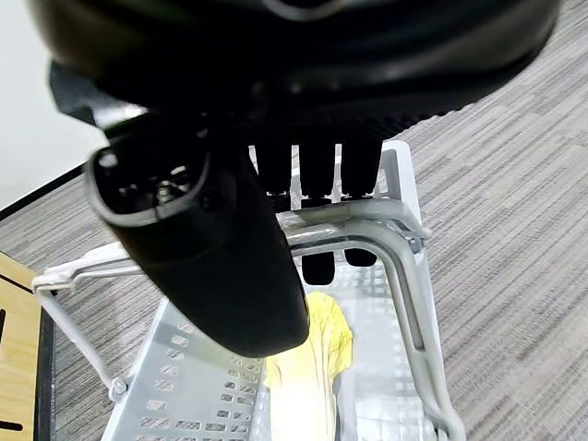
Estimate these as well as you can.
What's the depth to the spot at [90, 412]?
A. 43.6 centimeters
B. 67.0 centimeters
B
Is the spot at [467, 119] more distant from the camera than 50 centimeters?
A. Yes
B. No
A
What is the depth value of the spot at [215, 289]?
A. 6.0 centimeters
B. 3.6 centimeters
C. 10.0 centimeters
A
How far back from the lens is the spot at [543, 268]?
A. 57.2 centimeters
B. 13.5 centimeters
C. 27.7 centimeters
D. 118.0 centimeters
A
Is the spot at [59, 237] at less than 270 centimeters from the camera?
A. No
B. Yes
B
